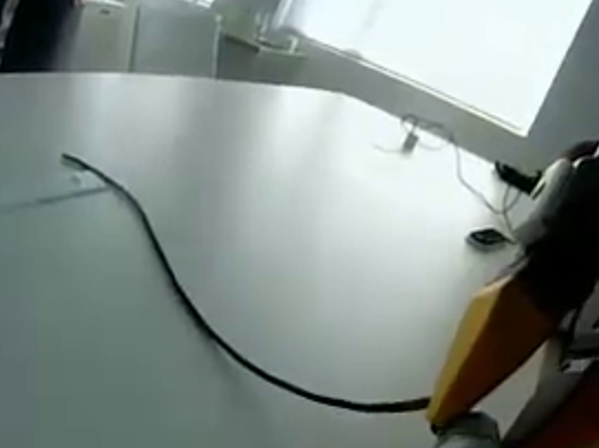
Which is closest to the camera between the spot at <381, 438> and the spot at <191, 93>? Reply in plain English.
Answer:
the spot at <381, 438>
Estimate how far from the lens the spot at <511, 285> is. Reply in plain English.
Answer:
Depth: 0.12 meters.
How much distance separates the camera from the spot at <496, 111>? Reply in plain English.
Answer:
It's 2.24 meters away.
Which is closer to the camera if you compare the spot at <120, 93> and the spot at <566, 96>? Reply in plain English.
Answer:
Closer: the spot at <120, 93>
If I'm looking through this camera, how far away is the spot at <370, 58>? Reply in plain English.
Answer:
Close to 2.62 meters.
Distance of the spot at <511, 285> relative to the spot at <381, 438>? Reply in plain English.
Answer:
About 0.27 meters.
